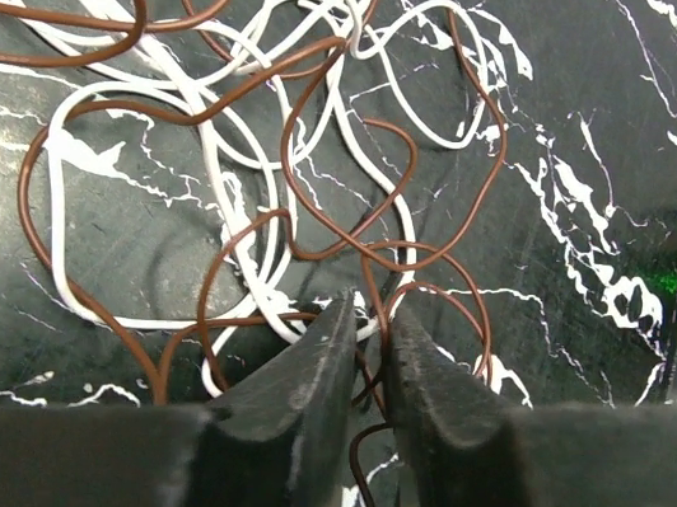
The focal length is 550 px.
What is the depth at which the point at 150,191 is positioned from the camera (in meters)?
0.132

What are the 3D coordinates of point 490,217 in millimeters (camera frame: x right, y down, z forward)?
(53, -12, 187)

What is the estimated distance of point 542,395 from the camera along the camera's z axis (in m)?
0.195

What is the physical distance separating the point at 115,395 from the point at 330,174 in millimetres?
78

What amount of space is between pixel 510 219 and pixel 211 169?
0.353 ft

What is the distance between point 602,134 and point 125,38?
187 mm

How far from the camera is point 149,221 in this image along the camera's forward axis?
0.430 ft

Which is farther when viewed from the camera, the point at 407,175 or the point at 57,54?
the point at 407,175

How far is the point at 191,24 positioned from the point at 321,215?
0.190 feet

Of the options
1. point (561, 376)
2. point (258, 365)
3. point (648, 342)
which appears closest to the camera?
point (258, 365)

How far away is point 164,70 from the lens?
135mm

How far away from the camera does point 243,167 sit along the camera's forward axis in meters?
0.144

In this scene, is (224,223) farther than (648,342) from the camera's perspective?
No

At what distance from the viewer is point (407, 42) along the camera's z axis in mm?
174

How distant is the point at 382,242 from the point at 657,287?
15.3 centimetres

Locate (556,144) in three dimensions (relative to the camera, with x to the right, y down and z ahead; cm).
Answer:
(8.5, -4.3, 20.9)

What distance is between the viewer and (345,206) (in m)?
0.158

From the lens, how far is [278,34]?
151 mm

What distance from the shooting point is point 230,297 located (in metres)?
0.140

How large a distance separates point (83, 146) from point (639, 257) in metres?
0.219

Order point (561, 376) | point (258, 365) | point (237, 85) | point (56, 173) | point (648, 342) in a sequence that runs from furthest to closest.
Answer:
point (648, 342), point (561, 376), point (237, 85), point (56, 173), point (258, 365)

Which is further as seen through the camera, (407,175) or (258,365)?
(407,175)

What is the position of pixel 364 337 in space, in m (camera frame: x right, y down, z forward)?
(0.008, 0.024, 0.158)
